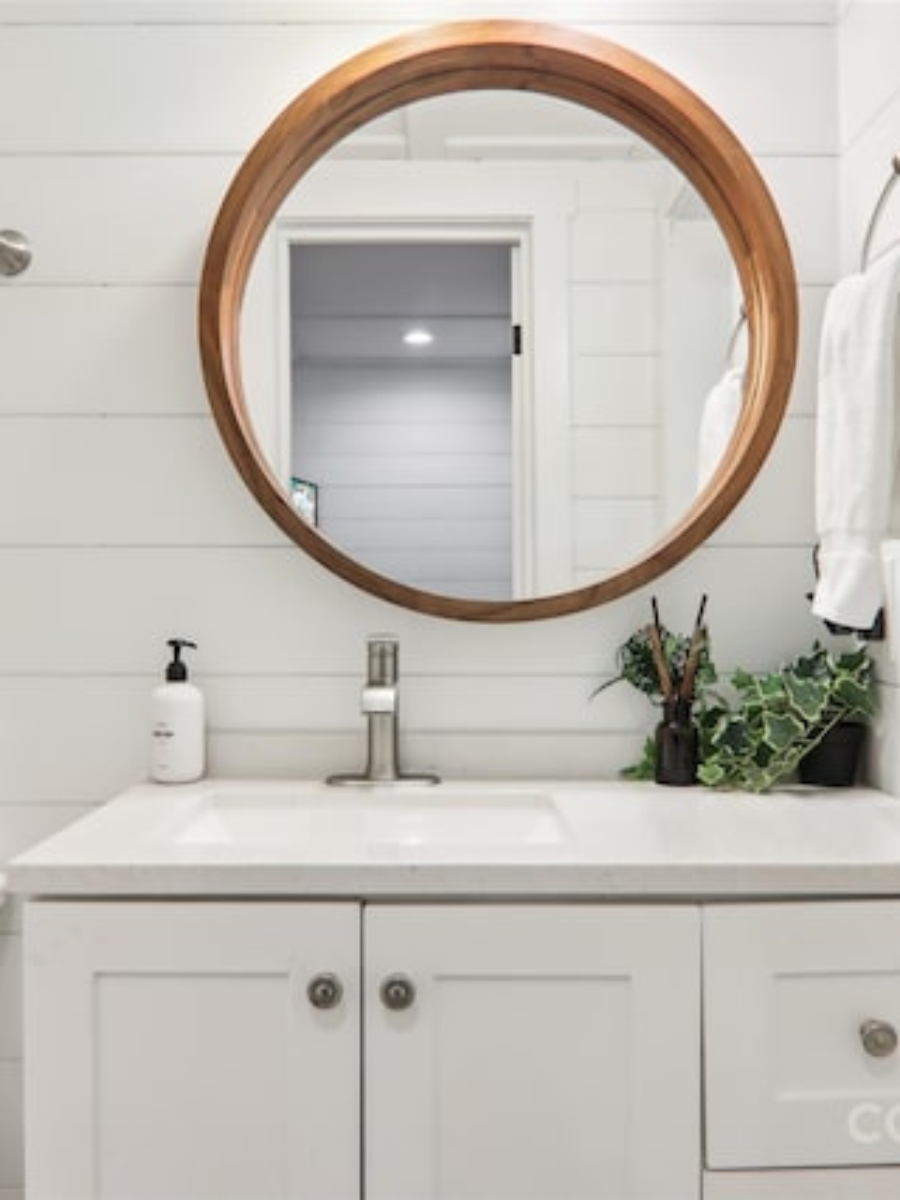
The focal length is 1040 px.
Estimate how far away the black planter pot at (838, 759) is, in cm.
139.8
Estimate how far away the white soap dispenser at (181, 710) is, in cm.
142.8
